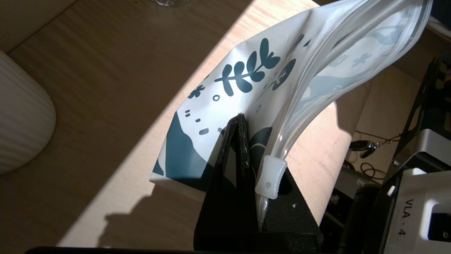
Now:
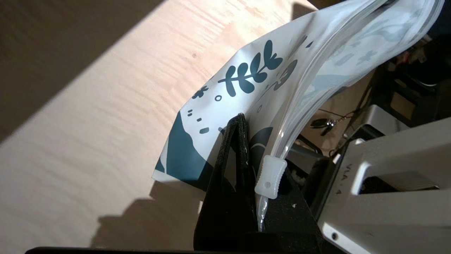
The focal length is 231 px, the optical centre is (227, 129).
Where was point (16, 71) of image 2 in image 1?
[76, 148]
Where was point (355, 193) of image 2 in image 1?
[424, 236]
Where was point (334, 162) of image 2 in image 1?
[389, 195]
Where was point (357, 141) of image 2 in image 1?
[414, 172]
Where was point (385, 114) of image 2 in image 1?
[442, 139]
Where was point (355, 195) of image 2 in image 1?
[425, 240]
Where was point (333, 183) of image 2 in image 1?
[391, 220]
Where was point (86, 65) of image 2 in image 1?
[144, 132]
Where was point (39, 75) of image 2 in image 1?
[99, 150]
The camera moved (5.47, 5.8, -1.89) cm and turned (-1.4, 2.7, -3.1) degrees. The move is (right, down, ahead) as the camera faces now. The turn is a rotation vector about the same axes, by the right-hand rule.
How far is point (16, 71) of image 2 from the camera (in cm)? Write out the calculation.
Match in image 1: (76, 148)
Lens distortion: small
Without the rotation = (76, 148) rotated by (1.4, -2.7, 3.1) degrees = (59, 134)
Disparity in y = 134 - 71 = 63 px
Pixels from centre = 134 - 129 = 5 px
Depth = (focal length · move down - pixels from centre · move ahead) / disparity = (231 · 5.8 - 5 · (-1.89)) / 63 = (1339.8 - (-9.45)) / 63 = 1349.25 / 63 = 21.4 cm
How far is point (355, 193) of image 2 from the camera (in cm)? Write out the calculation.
Match in image 1: (424, 236)
Lens distortion: small
Without the rotation = (424, 236) rotated by (1.4, -2.7, 3.1) degrees = (398, 235)
Disparity in x = 398 - 355 = 43 px
Pixels from centre = 398 - 227 = 171 px
Depth = (focal length · move right - pixels from centre · move ahead) / disparity = (231 · 5.47 - 171 · (-1.89)) / 43 = (1263.57 - (-323.19)) / 43 = 1586.76 / 43 = 36.9 cm
